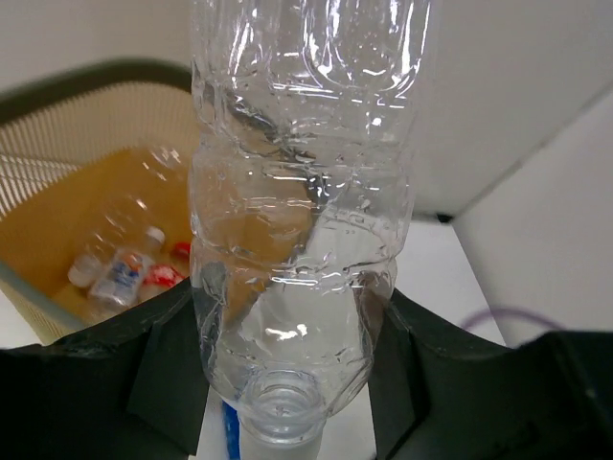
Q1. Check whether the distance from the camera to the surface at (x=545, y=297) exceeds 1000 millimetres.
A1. no

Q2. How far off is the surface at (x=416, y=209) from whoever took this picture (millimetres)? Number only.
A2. 906

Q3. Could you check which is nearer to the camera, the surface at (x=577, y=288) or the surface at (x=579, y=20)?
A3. surface at (x=579, y=20)

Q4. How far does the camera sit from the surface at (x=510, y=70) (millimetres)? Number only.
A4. 594

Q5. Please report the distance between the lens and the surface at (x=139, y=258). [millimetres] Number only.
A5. 478

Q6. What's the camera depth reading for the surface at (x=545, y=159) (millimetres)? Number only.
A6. 749

